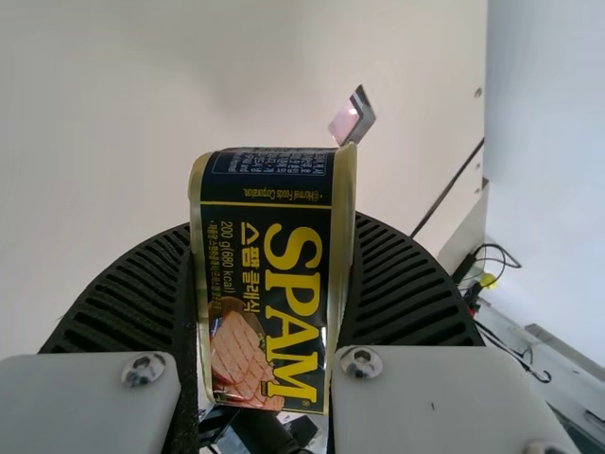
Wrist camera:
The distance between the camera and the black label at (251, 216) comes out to 104 mm.
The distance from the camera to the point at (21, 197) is 191 mm.
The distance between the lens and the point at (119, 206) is 235 mm.
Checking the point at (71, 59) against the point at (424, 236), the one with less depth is the point at (71, 59).
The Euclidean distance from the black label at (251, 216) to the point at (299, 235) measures 14 mm.
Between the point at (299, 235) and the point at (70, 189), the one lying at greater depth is the point at (70, 189).
